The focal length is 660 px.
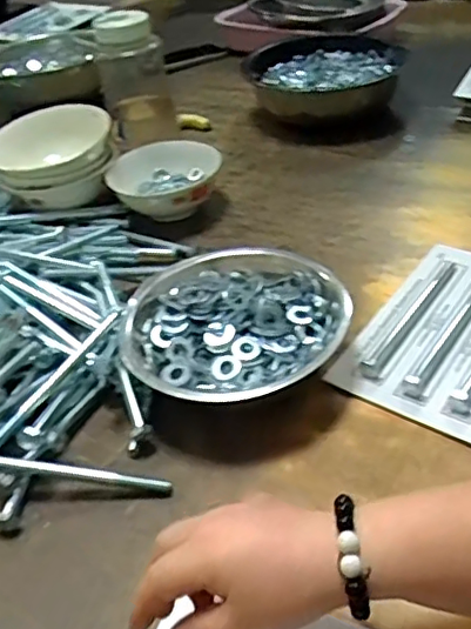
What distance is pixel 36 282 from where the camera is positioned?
2.036ft

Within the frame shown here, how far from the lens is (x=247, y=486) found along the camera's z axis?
1.564ft

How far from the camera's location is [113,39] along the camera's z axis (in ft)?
2.521

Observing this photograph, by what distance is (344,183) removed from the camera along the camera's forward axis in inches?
31.64

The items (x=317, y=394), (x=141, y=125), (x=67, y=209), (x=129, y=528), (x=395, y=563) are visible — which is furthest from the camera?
(x=141, y=125)

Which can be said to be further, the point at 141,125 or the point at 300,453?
the point at 141,125

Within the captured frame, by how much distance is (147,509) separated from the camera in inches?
18.80

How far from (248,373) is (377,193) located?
342mm

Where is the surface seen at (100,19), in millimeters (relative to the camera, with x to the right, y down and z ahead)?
(-163, -356, 782)

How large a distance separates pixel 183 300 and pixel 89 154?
0.292m

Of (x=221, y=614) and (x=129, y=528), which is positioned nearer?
(x=221, y=614)

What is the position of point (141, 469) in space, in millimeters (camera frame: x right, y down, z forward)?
(-69, 115, 500)

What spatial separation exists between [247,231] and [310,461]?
33.1 cm

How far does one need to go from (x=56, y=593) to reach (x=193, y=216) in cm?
46.6

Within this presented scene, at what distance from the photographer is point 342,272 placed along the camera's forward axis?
66.2 centimetres

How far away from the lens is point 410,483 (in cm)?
46.6

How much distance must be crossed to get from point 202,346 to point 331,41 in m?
0.678

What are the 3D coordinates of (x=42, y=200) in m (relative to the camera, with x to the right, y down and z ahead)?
(-0.222, -0.132, 0.763)

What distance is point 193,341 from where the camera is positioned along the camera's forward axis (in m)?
0.563

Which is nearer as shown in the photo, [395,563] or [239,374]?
[395,563]

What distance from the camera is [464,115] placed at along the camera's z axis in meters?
0.901

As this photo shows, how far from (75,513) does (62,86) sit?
2.711ft

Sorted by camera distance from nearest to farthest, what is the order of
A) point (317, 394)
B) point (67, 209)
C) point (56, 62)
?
point (317, 394) → point (67, 209) → point (56, 62)
